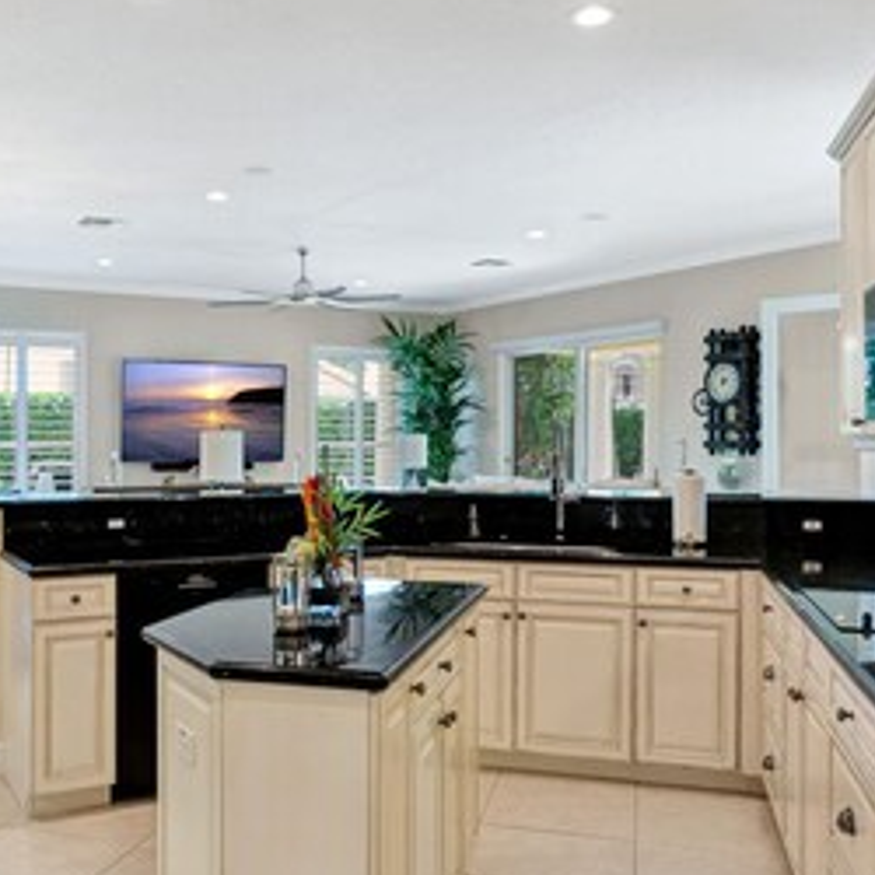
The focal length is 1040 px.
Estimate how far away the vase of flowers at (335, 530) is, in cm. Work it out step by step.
Edge pixels: (330, 475), (331, 599)
True size ≈ 31.4 cm
Size in the image = sqrt((331 - 330)^2 + (599 - 475)^2) = 124 px
Depth = focal length * true size / size in the image = 1040 * 31.4 / 124 = 263.4 cm
